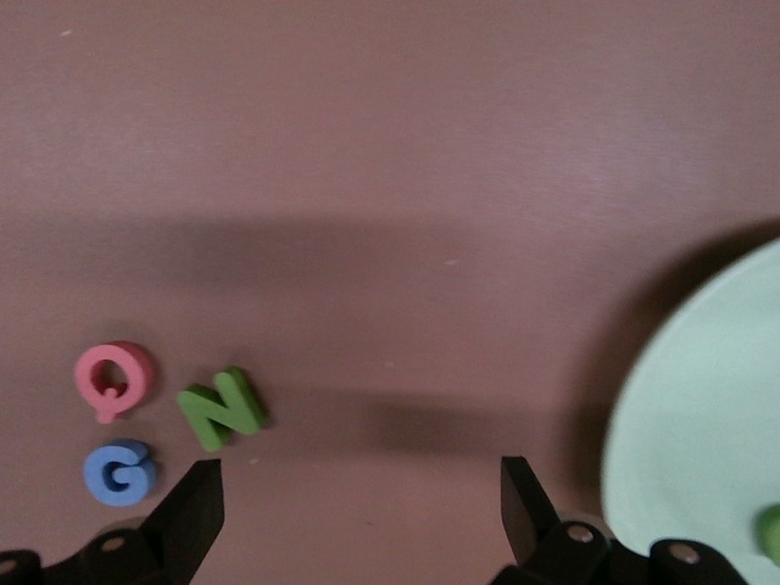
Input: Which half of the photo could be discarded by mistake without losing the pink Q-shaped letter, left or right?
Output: right
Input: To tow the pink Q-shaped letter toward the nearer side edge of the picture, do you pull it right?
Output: no
